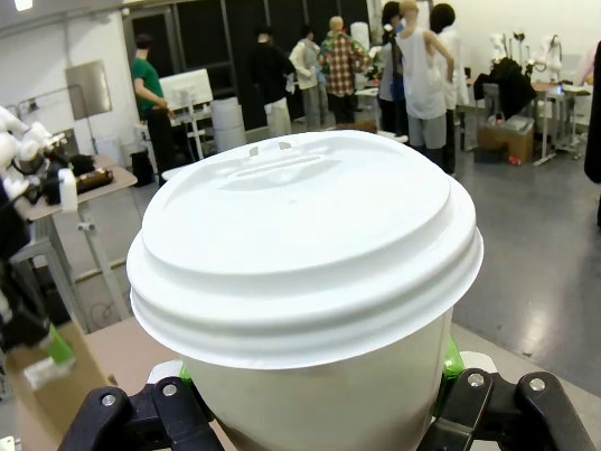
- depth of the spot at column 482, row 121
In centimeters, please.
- Somewhere near 451.4 cm.
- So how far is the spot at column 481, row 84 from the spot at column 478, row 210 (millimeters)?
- It comes to 1704 mm.
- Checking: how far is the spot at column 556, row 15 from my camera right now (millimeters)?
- Maybe 4574 mm.
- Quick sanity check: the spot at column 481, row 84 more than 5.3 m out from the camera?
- Nope.
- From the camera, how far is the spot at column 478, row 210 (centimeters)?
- Its depth is about 313.4 cm.
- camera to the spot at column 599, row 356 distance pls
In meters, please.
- Around 1.524 m.
